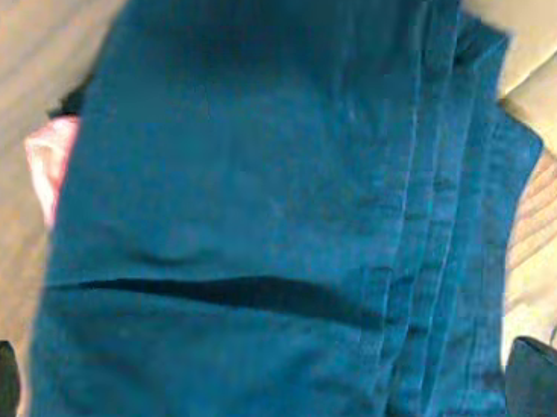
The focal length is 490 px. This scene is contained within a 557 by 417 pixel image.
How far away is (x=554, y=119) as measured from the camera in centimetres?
35.5

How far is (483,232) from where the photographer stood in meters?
0.34

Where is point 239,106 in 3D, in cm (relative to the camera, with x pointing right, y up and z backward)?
(-2.1, 5.5, -26.4)

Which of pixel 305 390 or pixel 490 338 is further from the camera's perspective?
pixel 490 338

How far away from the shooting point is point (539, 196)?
1.173 ft

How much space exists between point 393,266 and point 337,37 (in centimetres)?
13.1

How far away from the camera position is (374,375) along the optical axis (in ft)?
0.81

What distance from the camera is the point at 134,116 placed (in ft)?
0.85

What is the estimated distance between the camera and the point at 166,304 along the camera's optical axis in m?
0.24

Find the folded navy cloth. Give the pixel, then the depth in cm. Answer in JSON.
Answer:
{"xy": [280, 188], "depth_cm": 26.2}

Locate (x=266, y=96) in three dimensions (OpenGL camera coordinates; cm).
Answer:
(-0.7, 6.1, -26.6)

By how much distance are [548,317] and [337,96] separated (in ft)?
0.74

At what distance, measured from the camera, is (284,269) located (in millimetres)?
257

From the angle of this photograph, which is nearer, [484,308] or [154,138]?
[154,138]

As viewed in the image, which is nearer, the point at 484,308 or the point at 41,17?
the point at 484,308

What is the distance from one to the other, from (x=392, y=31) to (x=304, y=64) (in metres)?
0.06

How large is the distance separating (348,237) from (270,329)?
63mm

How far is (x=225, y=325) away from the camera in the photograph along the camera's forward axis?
0.24 metres
